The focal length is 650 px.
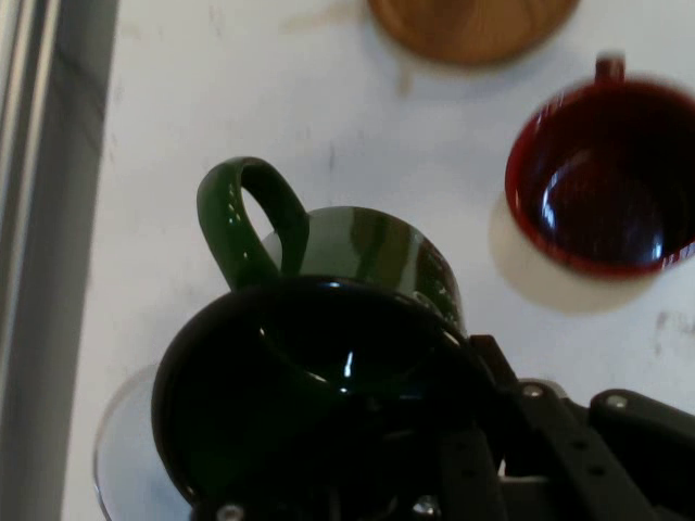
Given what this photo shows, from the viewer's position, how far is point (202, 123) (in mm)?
498

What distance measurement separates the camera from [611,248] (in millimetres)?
372

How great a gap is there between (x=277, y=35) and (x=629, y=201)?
276 mm

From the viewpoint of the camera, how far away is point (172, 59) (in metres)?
0.519

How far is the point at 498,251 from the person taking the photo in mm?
402

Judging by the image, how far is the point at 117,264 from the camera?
49.8 cm

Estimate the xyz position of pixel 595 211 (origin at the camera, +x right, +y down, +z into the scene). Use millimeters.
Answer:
(142, -28, 379)

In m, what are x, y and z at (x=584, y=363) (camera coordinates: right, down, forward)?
(0.134, 0.059, 0.375)

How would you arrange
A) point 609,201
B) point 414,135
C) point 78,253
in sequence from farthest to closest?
point 78,253, point 414,135, point 609,201

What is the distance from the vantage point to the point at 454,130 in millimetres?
429

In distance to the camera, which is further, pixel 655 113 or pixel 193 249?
pixel 193 249

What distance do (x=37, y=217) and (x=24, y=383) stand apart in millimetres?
132

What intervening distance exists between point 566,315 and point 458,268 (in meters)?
0.068

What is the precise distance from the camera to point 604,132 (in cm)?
36.4

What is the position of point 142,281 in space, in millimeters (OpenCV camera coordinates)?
(-152, 16, 487)

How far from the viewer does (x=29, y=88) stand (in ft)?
1.785

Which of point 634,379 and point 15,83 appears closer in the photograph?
point 634,379

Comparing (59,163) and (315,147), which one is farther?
(59,163)

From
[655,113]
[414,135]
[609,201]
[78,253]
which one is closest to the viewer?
[655,113]

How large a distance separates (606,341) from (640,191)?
0.284 feet

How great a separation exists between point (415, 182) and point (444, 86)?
6.9 centimetres

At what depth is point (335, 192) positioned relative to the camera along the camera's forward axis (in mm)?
448

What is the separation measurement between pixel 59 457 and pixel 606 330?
392mm
